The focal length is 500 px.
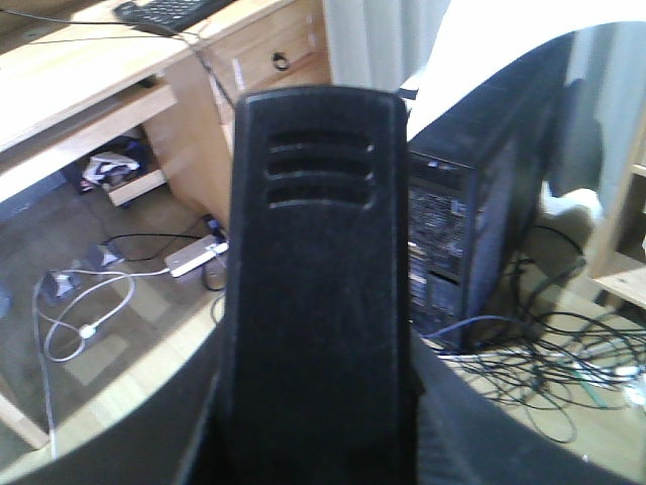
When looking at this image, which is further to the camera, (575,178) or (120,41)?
(575,178)

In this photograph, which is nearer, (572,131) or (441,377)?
(441,377)

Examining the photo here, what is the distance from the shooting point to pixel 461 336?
1184 millimetres

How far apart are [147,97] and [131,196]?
34.97 inches

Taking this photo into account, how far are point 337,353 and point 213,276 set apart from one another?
1.495 m

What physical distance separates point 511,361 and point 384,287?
124.6cm

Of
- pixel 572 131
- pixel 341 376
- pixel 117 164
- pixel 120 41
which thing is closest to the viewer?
pixel 341 376

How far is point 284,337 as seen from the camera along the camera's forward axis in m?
0.087

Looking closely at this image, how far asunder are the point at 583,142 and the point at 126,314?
1.402 metres

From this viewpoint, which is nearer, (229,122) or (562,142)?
(229,122)

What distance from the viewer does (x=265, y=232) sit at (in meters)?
0.093

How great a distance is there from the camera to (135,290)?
155.2cm

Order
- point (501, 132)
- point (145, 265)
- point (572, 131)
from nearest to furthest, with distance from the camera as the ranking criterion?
point (501, 132)
point (572, 131)
point (145, 265)

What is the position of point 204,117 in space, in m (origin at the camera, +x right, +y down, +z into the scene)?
(-0.266, -0.256, 1.264)

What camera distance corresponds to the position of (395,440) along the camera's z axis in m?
0.084

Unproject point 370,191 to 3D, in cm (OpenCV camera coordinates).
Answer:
(1.2, -0.5, 9.5)

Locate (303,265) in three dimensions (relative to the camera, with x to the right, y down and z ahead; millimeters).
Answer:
(-1, 9, 91)

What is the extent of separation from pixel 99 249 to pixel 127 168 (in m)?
0.336

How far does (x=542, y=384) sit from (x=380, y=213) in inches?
48.81

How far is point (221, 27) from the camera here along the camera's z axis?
1.091 metres

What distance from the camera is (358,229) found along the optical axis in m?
0.093

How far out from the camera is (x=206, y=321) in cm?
141.6

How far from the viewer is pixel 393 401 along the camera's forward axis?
0.278 ft
